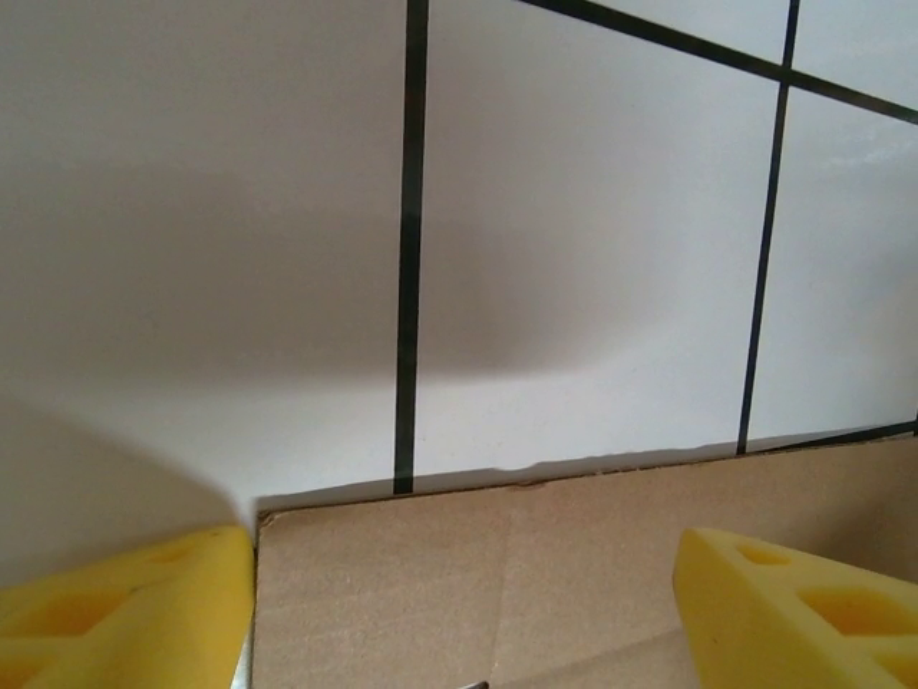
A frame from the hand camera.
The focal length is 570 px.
Q1. how do i move the hand so it points straight at the cardboard at [574, 574], left/right and up/down
(in centimetres) No need to be exact. Answer in a sentence.
A1. To center the cardboard at [574, 574] on the tool axis, the gripper moves 3 centimeters to the right and 3 centimeters down.

